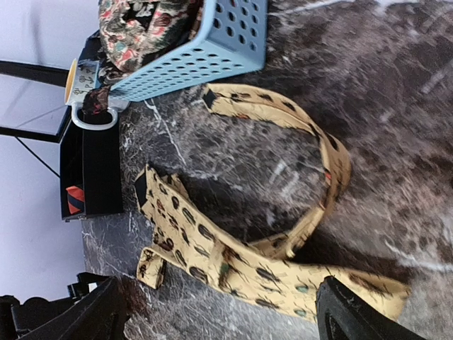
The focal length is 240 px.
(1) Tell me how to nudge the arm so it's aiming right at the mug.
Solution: That's 0.228m left and 0.077m up.
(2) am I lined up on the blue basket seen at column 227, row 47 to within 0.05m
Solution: no
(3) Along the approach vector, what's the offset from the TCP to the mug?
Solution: 0.304m.
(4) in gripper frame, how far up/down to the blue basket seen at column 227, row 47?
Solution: You'd move 0.099m up.
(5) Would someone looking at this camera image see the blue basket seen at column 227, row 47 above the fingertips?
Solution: Yes.
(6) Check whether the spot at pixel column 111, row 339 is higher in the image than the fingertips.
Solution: No.
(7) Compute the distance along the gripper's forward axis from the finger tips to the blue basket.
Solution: 0.134m from the fingertips.
